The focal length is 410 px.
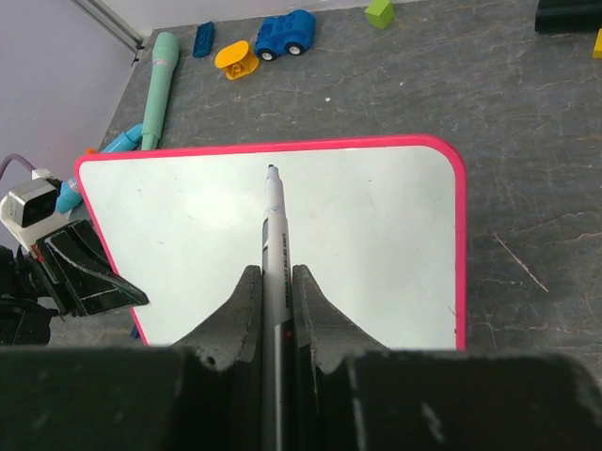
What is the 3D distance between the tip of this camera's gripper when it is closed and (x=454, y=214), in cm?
15.4

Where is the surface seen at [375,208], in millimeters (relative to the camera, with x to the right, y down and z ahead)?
(50, -12, 276)

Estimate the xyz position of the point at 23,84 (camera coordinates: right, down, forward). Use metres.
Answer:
(-0.499, -0.254, 0.703)

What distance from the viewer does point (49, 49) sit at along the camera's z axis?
0.727 metres

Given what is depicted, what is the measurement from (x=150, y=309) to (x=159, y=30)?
615 millimetres

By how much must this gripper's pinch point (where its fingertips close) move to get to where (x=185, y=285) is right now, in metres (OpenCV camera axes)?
(-0.106, 0.041, 0.246)

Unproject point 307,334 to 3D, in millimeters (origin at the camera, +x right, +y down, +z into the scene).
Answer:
(1, 23, 86)

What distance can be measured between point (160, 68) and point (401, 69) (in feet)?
1.384

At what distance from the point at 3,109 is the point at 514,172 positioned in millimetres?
798

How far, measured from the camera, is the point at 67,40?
751 mm

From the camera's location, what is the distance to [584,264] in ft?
1.187

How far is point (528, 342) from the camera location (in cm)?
36.2

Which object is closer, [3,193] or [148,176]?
[148,176]

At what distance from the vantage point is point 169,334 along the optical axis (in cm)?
44.3

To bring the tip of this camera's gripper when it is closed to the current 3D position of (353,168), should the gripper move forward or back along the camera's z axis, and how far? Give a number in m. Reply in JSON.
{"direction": "forward", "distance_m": 0.122}

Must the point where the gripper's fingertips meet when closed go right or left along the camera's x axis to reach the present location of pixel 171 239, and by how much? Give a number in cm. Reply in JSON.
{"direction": "left", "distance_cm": 11.3}

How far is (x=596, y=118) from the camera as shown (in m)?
0.394

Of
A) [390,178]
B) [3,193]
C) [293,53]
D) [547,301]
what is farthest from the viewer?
[3,193]

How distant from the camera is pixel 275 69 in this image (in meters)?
0.613

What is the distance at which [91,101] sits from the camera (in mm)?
811

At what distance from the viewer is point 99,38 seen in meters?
0.800

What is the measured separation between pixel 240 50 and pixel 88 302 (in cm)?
41.8

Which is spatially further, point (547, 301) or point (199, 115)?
point (199, 115)

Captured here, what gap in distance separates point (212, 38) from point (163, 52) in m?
0.089

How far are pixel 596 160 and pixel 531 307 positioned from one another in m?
0.150

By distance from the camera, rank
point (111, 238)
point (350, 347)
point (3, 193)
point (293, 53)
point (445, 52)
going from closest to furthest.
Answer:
1. point (350, 347)
2. point (111, 238)
3. point (445, 52)
4. point (293, 53)
5. point (3, 193)

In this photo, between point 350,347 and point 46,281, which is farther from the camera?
point 46,281
